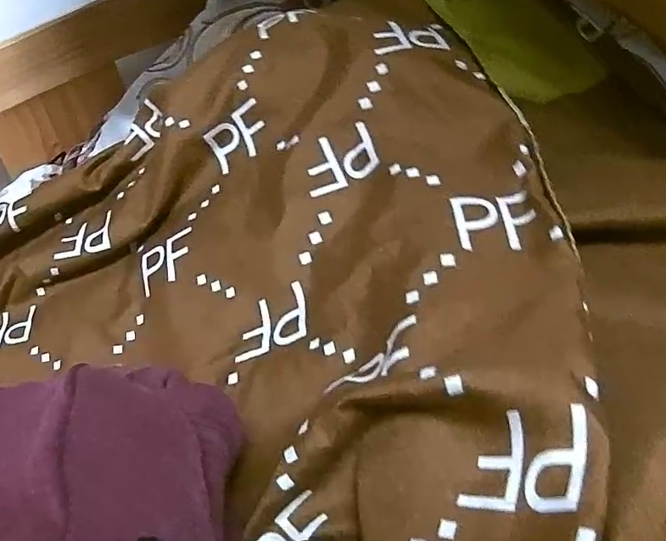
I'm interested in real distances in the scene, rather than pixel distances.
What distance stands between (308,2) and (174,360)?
23.0 centimetres

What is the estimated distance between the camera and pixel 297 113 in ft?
0.944

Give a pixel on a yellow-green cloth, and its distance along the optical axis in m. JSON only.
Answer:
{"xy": [517, 40], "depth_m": 0.295}

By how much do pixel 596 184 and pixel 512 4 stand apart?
0.143 metres

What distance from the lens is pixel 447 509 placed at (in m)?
0.149

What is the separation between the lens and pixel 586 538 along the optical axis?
124 mm

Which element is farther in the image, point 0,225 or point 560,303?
point 0,225

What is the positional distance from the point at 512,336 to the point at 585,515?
0.179 feet

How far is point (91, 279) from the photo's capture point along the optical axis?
1.031 ft

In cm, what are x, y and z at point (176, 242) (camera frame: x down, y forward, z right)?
(-1.5, 29.6, -7.4)

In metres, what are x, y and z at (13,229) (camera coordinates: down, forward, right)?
(-0.029, 0.323, -0.175)

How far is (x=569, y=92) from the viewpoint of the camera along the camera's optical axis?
0.290m

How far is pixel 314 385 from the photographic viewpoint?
0.220 metres

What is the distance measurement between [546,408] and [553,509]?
0.025 metres

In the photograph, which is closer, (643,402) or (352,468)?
(643,402)

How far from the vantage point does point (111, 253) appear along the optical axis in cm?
31.3

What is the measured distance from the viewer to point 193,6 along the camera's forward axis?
493 mm
